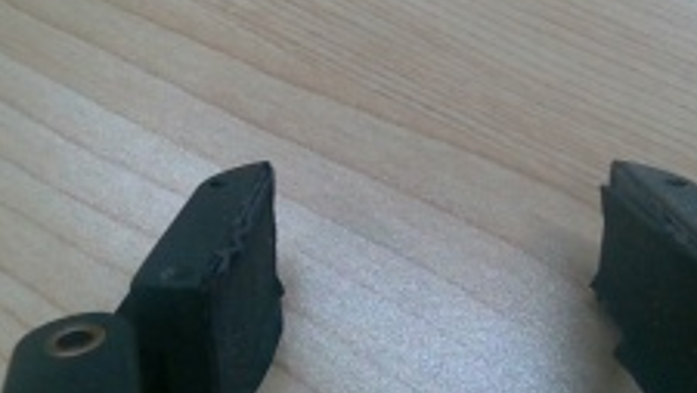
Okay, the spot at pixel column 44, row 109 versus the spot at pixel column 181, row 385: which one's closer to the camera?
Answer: the spot at pixel column 181, row 385
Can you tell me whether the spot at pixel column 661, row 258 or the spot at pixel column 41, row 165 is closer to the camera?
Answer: the spot at pixel column 661, row 258
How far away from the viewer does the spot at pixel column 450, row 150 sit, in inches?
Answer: 4.9 inches
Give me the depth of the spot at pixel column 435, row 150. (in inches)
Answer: 4.9 inches
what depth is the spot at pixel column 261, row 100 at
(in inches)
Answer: 5.2 inches
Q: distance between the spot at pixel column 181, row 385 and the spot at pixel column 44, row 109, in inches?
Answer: 3.4 inches
